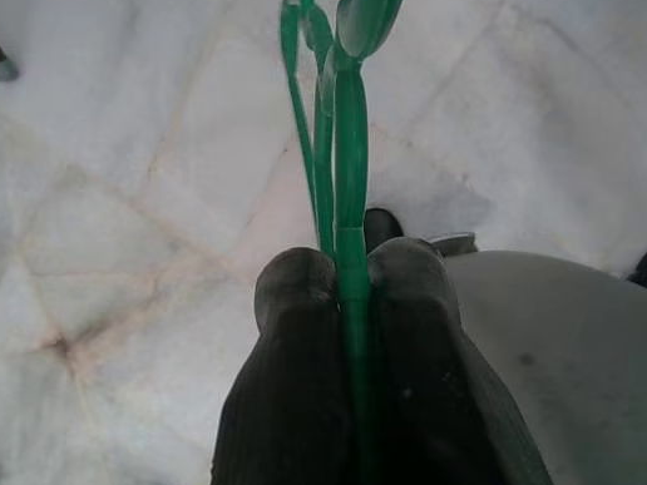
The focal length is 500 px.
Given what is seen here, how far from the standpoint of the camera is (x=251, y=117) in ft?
1.99

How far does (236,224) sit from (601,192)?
0.43 metres

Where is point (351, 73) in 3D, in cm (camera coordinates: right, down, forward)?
(0.5, -3.0, 9.1)

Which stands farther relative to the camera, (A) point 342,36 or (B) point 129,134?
(B) point 129,134

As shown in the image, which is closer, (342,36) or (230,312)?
(342,36)

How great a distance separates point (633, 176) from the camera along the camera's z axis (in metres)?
0.59

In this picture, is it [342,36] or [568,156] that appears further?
[568,156]

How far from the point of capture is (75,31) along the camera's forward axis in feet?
2.00

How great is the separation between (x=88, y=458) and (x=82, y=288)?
0.743ft

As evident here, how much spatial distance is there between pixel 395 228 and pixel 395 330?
529 mm

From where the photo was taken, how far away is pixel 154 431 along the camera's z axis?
0.64 m

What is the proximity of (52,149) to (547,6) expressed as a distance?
0.61 m

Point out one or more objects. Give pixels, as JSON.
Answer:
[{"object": "green hanger", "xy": [337, 100]}]

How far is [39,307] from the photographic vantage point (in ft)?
2.11

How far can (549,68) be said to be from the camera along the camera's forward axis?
58.4 centimetres

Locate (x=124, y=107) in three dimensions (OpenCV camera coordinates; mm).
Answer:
(-244, -166, 615)

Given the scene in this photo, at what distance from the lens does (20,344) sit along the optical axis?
64.8 centimetres

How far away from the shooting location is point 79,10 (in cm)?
60.7
